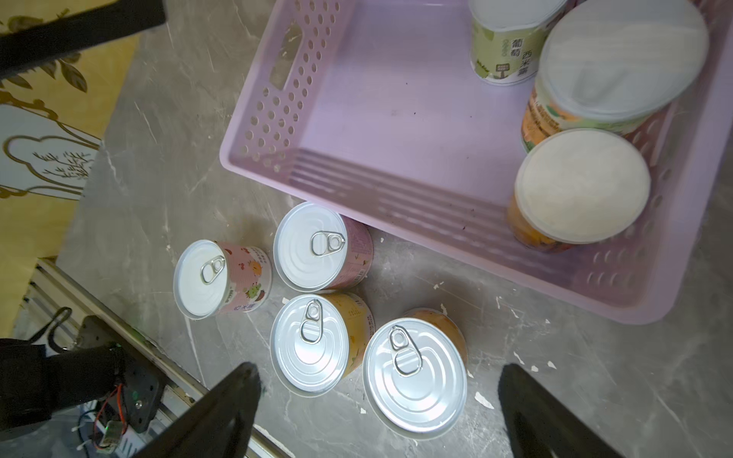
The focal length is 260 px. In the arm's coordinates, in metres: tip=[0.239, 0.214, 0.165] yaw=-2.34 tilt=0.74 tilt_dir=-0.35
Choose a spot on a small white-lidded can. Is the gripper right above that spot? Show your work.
Small white-lidded can: pixel (222, 277)
Where the gripper would land: (424, 333)
Offset right in the picture ≈ -0.200 m
Offset up in the picture ≈ 0.037 m
Picture right, in the arm's axes = (cos(yaw), sin(yaw)) = (cos(-2.34), sin(-2.34)) = (-0.696, -0.718)
Picture up, in the arm's axes = (-sin(yaw), cos(yaw)) = (0.718, -0.696)
Move = offset right × picture right + offset up × picture up = -0.200 × (-0.696, -0.718) + 0.037 × (0.718, -0.696) = (0.166, 0.118) m
Goal = tip + move = (0.239, 0.214) + (0.166, 0.118) = (0.405, 0.332) m
Distance to move = √(0.166² + 0.118²) = 0.204 m
Lined up (within 0.02 m)? 0.204 ≥ 0.02, so no
